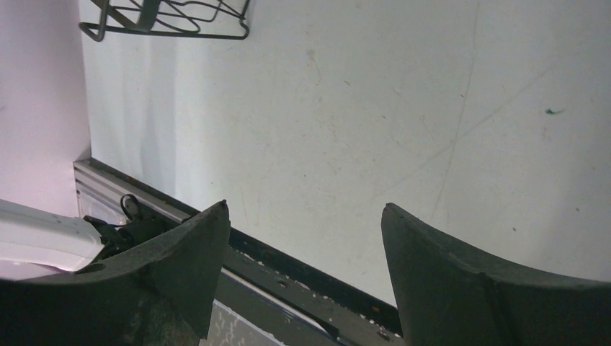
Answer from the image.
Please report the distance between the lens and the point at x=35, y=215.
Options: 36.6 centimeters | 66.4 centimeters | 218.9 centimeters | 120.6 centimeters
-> 36.6 centimeters
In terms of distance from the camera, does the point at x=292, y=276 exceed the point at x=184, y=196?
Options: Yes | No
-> No
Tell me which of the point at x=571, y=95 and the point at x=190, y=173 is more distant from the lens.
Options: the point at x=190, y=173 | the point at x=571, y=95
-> the point at x=190, y=173
